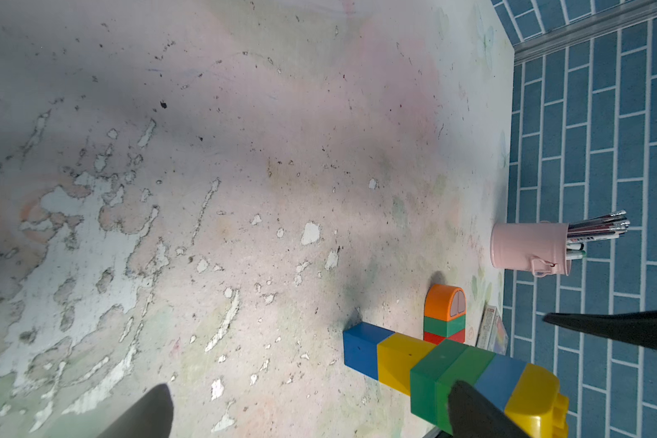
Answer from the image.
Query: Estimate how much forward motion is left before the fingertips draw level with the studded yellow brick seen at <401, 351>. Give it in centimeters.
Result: About 10.3 cm.
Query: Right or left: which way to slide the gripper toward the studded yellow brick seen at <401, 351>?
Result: Confirmed: right.
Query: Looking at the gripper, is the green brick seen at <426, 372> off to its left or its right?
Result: Easy: right.
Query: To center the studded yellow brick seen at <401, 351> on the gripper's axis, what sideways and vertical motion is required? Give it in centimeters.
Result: Move 7.5 cm to the right and 10.4 cm down.
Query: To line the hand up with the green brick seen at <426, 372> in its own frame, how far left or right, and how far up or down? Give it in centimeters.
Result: The alignment correction needed for the green brick seen at <426, 372> in the gripper frame is 8.5 cm to the right and 9.4 cm down.
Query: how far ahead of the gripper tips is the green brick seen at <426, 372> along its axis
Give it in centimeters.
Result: Close to 7.7 cm.
